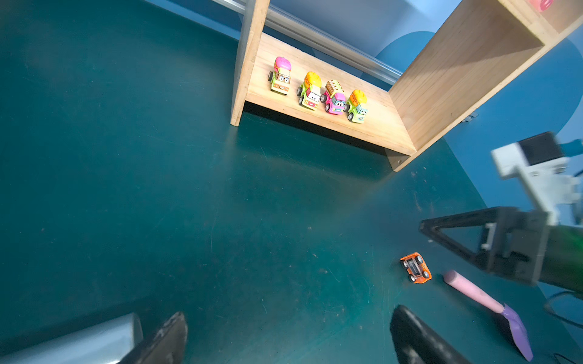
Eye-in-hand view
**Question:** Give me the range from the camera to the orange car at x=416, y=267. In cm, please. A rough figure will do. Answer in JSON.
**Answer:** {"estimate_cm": 33}

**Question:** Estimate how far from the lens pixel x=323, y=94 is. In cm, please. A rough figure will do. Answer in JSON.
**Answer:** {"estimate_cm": 37}

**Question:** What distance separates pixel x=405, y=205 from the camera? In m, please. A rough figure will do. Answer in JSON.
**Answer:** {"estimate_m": 0.44}

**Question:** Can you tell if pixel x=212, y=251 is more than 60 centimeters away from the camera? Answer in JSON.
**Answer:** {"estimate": false}

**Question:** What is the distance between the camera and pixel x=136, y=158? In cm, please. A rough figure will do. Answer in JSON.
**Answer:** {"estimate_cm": 25}

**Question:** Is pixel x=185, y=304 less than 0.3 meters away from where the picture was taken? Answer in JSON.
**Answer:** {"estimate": true}

